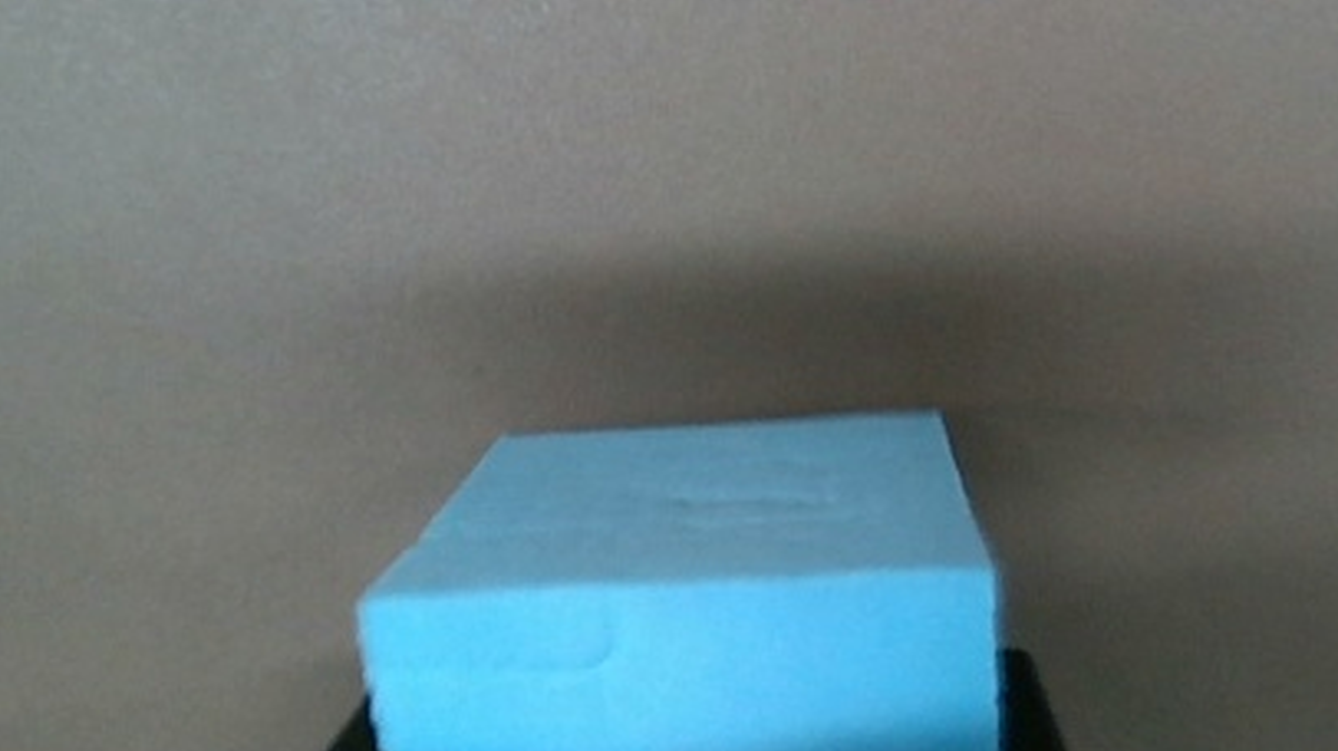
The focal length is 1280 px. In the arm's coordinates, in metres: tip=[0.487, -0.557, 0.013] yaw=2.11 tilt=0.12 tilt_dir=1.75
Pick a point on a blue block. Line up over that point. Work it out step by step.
Blue block: at (683, 670)
Going straight down, the gripper lands at: (717, 704)
Offset right in the picture ≈ -0.004 m
Offset up in the picture ≈ 0.026 m
Picture right, in the arm's axes = (cos(yaw), sin(yaw)) = (cos(2.11), sin(2.11)) = (-0.513, 0.858)
Picture up, in the arm's axes = (-sin(yaw), cos(yaw)) = (-0.858, -0.513)
Move = offset right · picture right + offset up · picture up = -0.004 · (-0.513, 0.858) + 0.026 · (-0.858, -0.513) = (-0.020, -0.017) m
Target = tip + move = (0.487, -0.557) + (-0.020, -0.017) = (0.467, -0.574) m
Length of the move = √((-0.020)² + (-0.017)²) = 0.026 m
Lined up already (within 0.02 m)? 0.026 ≥ 0.02, so no
